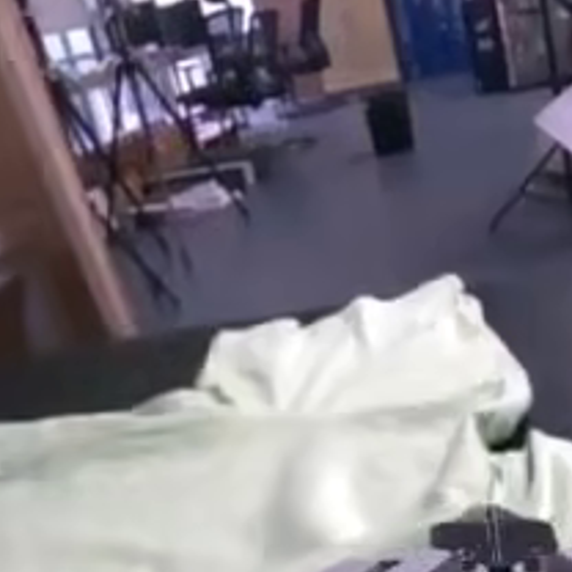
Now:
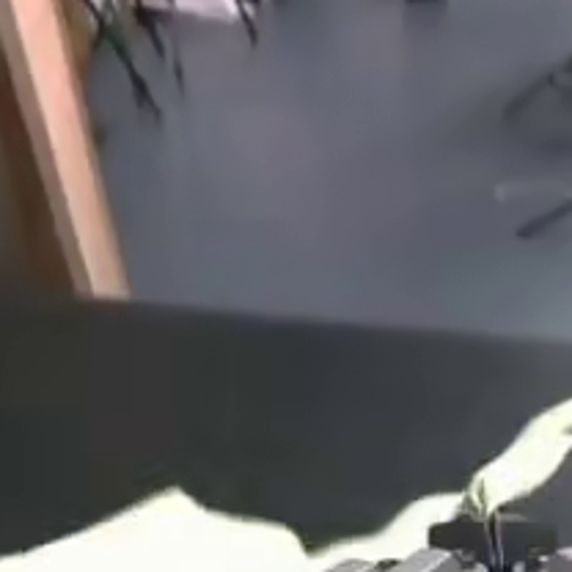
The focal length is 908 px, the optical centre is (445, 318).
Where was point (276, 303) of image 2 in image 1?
hidden
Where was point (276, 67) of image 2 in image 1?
[273, 237]
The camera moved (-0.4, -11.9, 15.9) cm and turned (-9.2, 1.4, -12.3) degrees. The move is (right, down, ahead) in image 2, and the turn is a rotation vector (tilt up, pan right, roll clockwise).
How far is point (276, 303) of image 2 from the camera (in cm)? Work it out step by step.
In image 1: hidden, so can't triangulate
Depth ≈ 206.5 cm
